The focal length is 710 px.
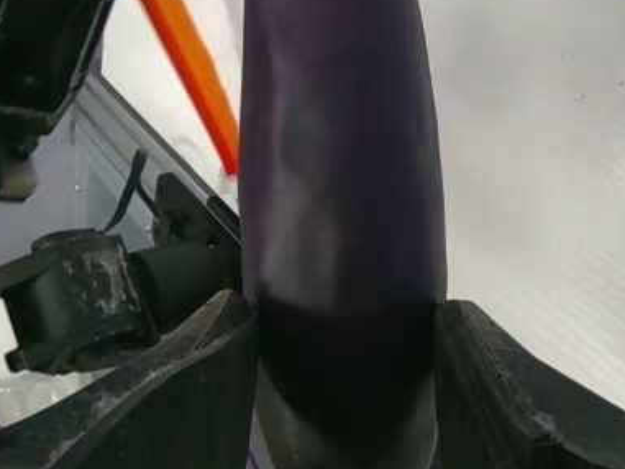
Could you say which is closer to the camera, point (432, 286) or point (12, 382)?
point (432, 286)

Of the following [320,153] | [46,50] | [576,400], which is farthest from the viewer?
[46,50]

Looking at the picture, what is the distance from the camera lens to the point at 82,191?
2.446 ft

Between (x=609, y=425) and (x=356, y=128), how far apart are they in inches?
2.64

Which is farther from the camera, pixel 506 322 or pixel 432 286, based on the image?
pixel 506 322

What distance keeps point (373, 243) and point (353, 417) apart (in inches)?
1.28

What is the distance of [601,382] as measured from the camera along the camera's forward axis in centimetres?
29.9

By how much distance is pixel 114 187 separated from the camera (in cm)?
67.4

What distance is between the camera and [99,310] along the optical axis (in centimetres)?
43.5

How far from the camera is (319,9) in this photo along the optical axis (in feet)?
0.405

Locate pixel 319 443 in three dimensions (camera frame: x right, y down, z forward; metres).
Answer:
(0.002, 0.039, 0.133)

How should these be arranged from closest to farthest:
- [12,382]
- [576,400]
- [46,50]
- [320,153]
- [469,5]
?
[576,400] < [320,153] < [46,50] < [469,5] < [12,382]

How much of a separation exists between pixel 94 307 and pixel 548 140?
28.3 cm

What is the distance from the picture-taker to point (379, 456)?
133mm

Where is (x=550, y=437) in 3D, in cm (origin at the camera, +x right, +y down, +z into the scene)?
(2.5, 2.1, 7.2)

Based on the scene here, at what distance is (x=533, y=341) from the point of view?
32.4 centimetres

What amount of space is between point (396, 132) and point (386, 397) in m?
0.048

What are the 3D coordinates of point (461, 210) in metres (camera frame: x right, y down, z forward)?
(0.074, -0.012, 0.344)

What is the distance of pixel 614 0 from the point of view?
0.851ft

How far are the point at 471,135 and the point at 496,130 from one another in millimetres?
15

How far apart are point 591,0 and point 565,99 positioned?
0.131ft

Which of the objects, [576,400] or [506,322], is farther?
[506,322]

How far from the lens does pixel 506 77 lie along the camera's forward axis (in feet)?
1.006
